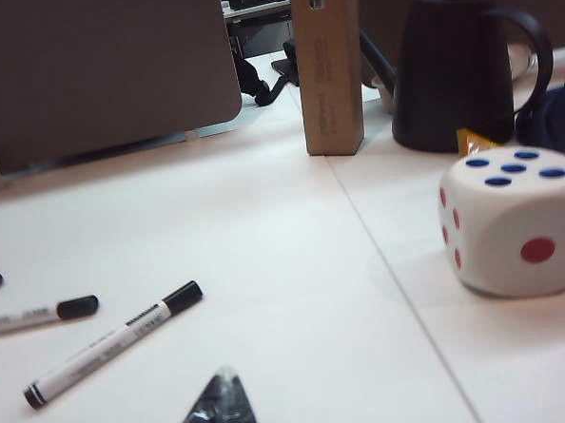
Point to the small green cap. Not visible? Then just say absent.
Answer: absent
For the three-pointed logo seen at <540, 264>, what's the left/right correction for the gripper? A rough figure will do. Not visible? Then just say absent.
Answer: absent
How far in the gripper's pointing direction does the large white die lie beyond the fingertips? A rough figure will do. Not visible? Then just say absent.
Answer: Along where the gripper points, the separation between its tips and the large white die is 17 centimetres.
